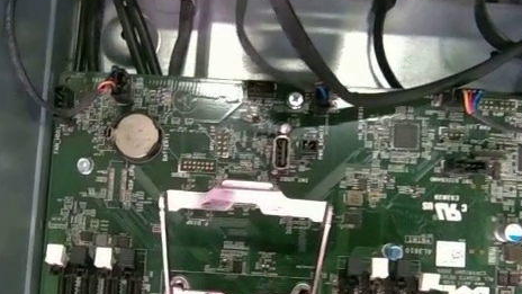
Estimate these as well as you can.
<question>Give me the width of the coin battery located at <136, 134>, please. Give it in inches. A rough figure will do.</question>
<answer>Around 1 inch across.</answer>
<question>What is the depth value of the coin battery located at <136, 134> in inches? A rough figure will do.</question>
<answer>It's 8 inches away.</answer>
